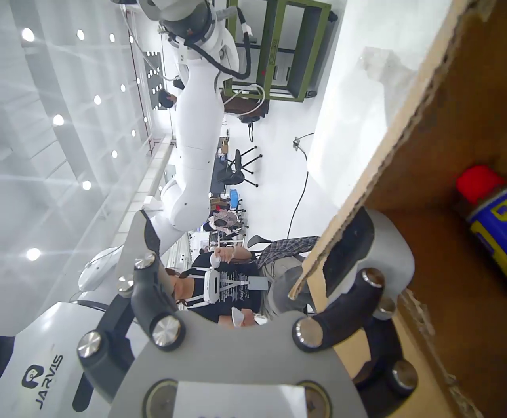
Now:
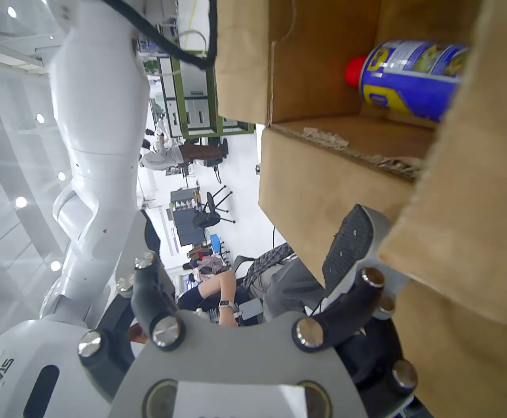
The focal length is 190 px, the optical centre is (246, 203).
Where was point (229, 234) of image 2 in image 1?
[250, 194]
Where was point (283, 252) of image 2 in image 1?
[302, 245]
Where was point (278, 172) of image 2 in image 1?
hidden
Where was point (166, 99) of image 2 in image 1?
hidden
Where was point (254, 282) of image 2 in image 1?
[266, 265]
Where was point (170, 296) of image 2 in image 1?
on the gripper
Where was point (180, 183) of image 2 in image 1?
hidden
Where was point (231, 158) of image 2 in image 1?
[270, 119]
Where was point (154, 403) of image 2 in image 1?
on the gripper
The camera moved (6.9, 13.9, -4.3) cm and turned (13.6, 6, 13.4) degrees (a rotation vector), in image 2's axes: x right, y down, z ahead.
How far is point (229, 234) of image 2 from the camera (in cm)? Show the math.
In image 1: (250, 194)
Lens distortion: small
With the camera's turn undone = (250, 194) rotated by (-13.6, -6, -13.4) degrees = (233, 241)
Disparity in y = 241 - 234 = 7 px, too small to triangulate
Estimated depth ≈ 378.3 cm
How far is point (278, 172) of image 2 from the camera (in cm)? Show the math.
In image 1: hidden, so can't triangulate
Estimated depth ≈ 22.7 cm
